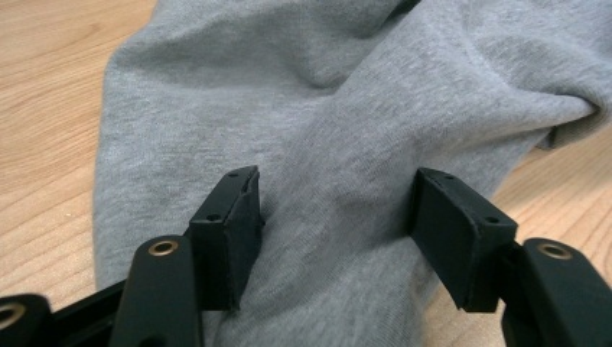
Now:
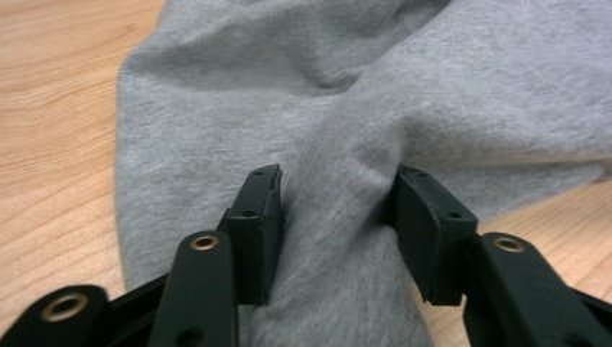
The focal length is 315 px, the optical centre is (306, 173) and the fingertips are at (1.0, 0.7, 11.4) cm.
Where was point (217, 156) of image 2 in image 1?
[199, 155]
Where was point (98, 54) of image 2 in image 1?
[63, 55]
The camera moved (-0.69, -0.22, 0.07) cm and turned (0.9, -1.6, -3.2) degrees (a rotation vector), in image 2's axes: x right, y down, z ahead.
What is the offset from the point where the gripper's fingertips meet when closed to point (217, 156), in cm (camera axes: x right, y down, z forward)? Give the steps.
Match in image 1: (199, 155)
Lens distortion: small
Without the rotation = (199, 155) rotated by (-0.9, 1.6, 3.2) degrees = (210, 154)
Parallax in x = 210 - 217 = -7 px, too small to triangulate
Depth by eye ≈ 10.6 cm
Right of the camera = (x - centre x) * depth / focal length = (217 - 306) * 10.6 / 315 = -3.0 cm
Down from the camera = (y - centre y) * depth / focal length = (156 - 173) * 10.6 / 315 = -0.6 cm
Offset = (right, down, depth) - fingertips = (-3.0, -0.6, 10.6) - (1.0, 0.7, 11.4) = (-4.0, -1.3, -0.8) cm
Is that point where the fingertips would close? maybe
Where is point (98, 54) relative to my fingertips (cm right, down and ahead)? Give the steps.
Match in image 1: (63, 55)
Lens distortion: small, but there's too little parallax to triangulate reliably
Depth by eye ≈ 16.3 cm
Right of the camera ≈ -10.9 cm
Down from the camera ≈ -6.3 cm
Offset = (right, down, depth) - fingertips = (-10.9, -6.3, 16.3) - (1.0, 0.7, 11.4) = (-11.9, -7.0, 4.9) cm
Is that point where the fingertips would close? no
